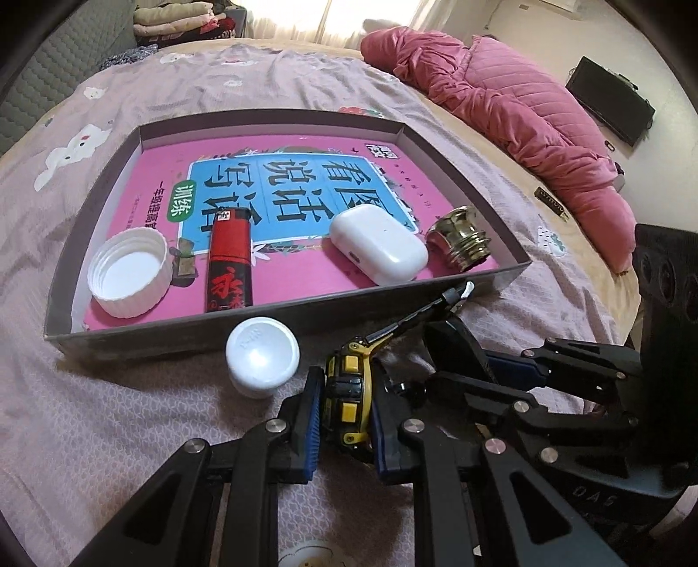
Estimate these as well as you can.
Work out how far point x=401, y=367 is from the camera's viewpoint. -> 13.7 centimeters
Tell me the distance from the viewpoint to point x=246, y=379. -> 8.3 centimeters
Which is at less depth: point x=470, y=157 or point x=239, y=184? -> point x=239, y=184
How far away from the viewer does point x=554, y=367 sit? -> 11.4 centimeters
whats closer to the camera point x=254, y=298 or point x=217, y=182 -> point x=254, y=298
